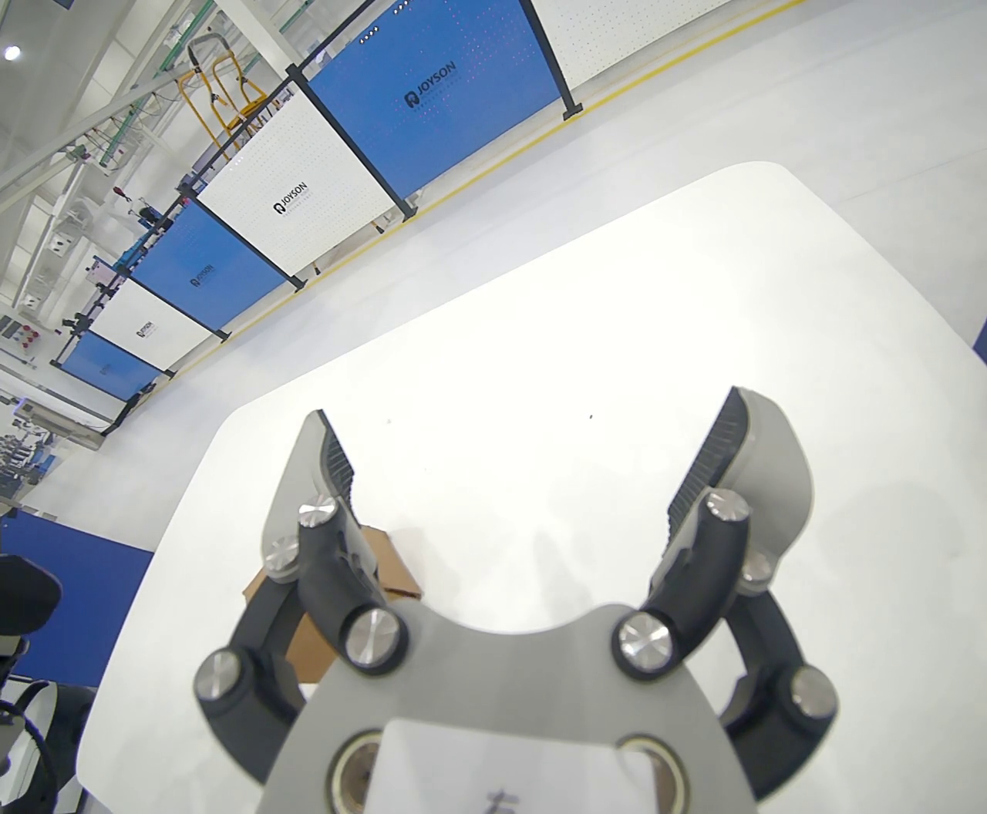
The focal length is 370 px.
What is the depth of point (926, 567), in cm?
16.4
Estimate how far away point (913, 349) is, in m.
0.215
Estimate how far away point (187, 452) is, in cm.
274.2
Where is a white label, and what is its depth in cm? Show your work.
Position in the image: (426, 770)
Edge pixels: (375, 766), (651, 766)
Apparent size = 651 - 375 = 276 px
Actual size ≈ 3.7 cm
Distance = focal length · actual size / apparent size = 370 · 3.7 / 276 = 5.0 cm
